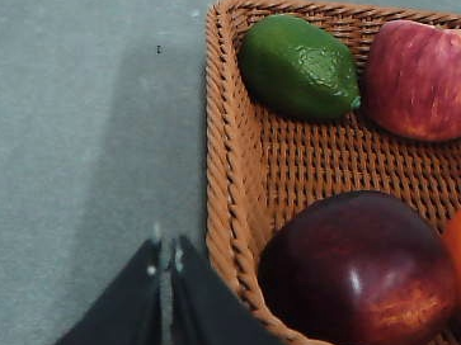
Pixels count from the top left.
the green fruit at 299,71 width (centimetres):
5.8
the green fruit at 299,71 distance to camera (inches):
13.6
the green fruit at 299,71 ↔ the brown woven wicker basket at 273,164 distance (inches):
2.3
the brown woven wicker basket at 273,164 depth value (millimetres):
332
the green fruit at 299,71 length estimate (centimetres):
8.1
